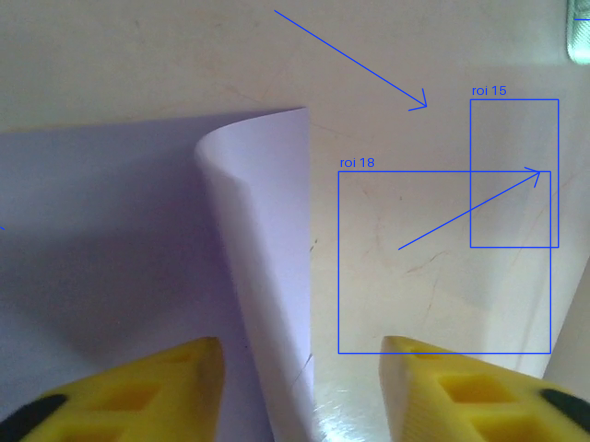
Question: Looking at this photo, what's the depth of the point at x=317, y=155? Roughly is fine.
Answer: Approximately 5 inches

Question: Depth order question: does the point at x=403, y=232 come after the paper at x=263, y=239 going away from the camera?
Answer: Yep

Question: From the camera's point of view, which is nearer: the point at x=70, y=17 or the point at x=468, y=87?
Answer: The point at x=70, y=17

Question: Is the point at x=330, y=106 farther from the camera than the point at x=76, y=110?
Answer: Yep

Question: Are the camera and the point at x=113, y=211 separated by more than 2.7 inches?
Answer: Yep

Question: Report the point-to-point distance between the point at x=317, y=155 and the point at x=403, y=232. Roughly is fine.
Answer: Approximately 3 inches

